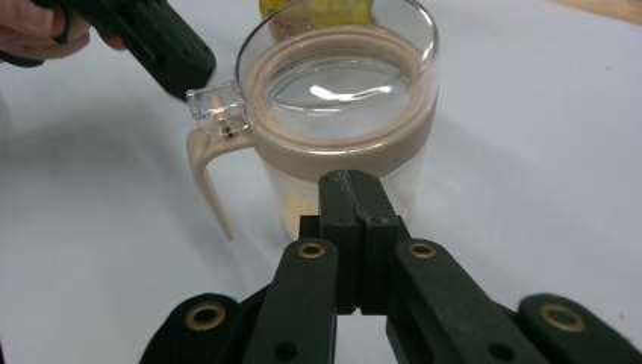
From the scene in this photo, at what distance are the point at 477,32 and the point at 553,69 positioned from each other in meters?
0.077

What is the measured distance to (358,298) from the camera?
0.258 ft

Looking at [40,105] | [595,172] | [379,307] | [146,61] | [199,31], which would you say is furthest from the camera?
[199,31]

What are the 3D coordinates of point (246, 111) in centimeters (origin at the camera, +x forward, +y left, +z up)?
(12.7, 2.9, 2.7)

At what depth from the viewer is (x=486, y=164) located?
0.705 ft

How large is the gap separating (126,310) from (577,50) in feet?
1.262

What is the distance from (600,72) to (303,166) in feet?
0.924

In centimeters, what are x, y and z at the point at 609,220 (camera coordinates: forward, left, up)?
(18.2, -16.1, -2.2)

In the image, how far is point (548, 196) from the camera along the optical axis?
196mm

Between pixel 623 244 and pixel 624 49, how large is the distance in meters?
0.194

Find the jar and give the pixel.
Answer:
(341, 97)

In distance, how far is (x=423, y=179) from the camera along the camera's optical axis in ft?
0.700

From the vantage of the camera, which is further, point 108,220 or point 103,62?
point 103,62

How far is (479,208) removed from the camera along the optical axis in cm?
19.6

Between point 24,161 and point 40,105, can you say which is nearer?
point 24,161

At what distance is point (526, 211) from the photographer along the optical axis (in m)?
0.191

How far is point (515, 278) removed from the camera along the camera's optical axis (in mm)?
169

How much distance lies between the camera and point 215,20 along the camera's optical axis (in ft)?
1.229
